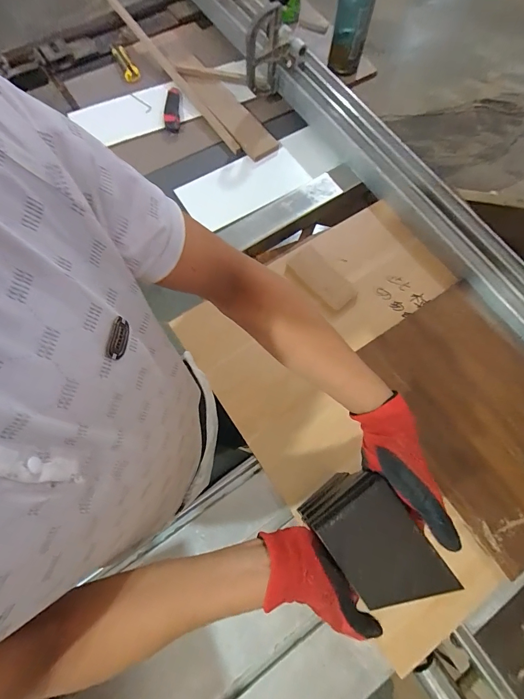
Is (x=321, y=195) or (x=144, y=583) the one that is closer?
(x=144, y=583)

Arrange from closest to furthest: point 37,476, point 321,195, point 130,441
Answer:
point 37,476
point 130,441
point 321,195

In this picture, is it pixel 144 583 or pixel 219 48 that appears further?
pixel 219 48

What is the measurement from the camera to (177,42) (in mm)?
1113

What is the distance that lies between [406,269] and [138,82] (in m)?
0.879

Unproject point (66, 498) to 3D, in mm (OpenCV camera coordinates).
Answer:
(-135, 103, 245)

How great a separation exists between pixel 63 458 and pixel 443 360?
0.614 m

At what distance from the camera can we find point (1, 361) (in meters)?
0.196

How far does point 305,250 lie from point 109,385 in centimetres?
56.2

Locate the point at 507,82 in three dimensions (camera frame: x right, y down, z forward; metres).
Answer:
(1.251, -1.361, 1.817)

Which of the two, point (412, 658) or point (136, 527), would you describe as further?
point (412, 658)

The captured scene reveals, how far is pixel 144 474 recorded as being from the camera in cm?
34.1

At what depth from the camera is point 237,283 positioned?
38.8cm

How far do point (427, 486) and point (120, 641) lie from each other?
326 mm

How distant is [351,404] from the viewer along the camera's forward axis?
39.8 centimetres

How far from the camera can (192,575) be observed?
35.6cm

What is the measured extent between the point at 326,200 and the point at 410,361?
1.336ft

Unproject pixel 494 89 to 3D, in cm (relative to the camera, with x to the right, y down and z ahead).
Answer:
(119.0, -132.9, 182.3)

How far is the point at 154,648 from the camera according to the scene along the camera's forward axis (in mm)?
335

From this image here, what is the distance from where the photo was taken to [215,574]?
0.355m

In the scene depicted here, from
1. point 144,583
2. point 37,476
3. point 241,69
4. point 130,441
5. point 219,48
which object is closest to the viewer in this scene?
point 37,476

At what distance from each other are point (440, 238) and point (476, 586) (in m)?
0.620

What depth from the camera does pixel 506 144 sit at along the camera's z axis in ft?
6.065
